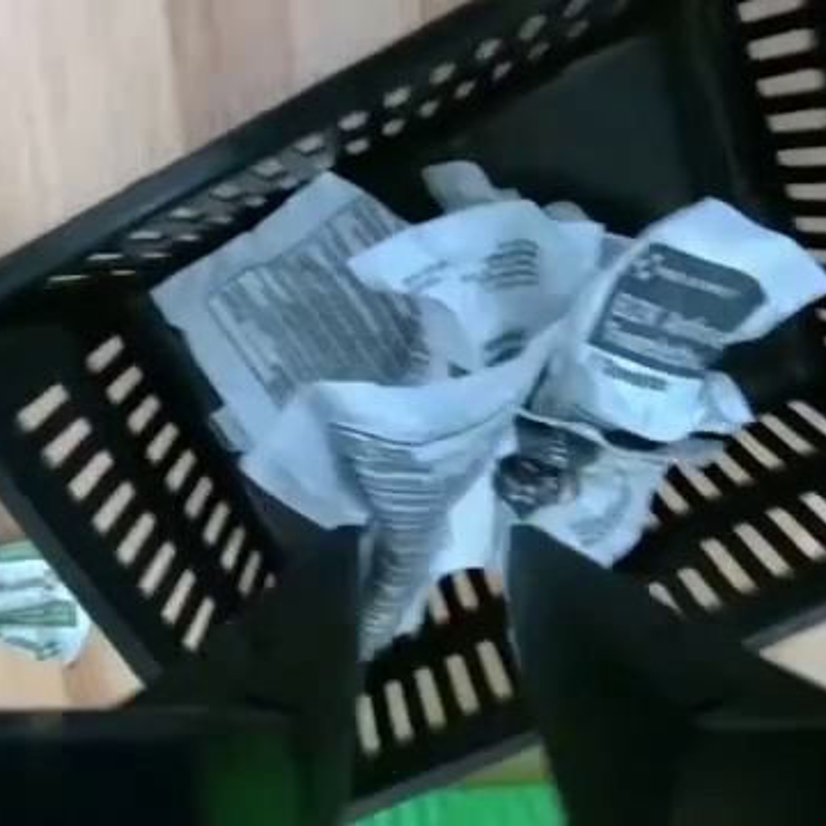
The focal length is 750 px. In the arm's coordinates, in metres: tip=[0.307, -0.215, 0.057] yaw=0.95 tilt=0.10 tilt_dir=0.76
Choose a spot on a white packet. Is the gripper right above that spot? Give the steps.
White packet: at (411, 572)
Where the gripper would land: (418, 516)
Offset right in the image ≈ -0.002 m
Offset up in the image ≈ -0.010 m
Image right, in the arm's axes = (cos(yaw), sin(yaw)) = (cos(0.95), sin(0.95)) = (0.582, 0.813)
Image up, in the arm's axes = (-sin(yaw), cos(yaw)) = (-0.813, 0.582)
Move = offset right · image right + offset up · image up = -0.002 · (0.582, 0.813) + (-0.010) · (-0.813, 0.582) = (0.007, -0.007) m
Target = tip + move = (0.307, -0.215) + (0.007, -0.007) = (0.314, -0.222) m
Distance to move = √(0.007² + (-0.007)²) = 0.010 m
Lined up (within 0.02 m)? 0.010 < 0.02, so yes
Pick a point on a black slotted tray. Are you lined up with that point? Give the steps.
Black slotted tray: at (196, 186)
Where the gripper would land: (418, 516)
Offset right in the image ≈ -0.030 m
Offset up in the image ≈ 0.051 m
Image right, in the arm's axes = (cos(yaw), sin(yaw)) = (cos(0.95), sin(0.95)) = (0.582, 0.813)
Image up, in the arm's axes = (-sin(yaw), cos(yaw)) = (-0.813, 0.582)
Move = offset right · image right + offset up · image up = -0.030 · (0.582, 0.813) + 0.051 · (-0.813, 0.582) = (-0.059, 0.005) m
Target = tip + move = (0.307, -0.215) + (-0.059, 0.005) = (0.248, -0.210) m
Distance to move = √((-0.059)² + 0.005²) = 0.059 m
Lined up (within 0.02 m)? 0.059 ≥ 0.02, so no
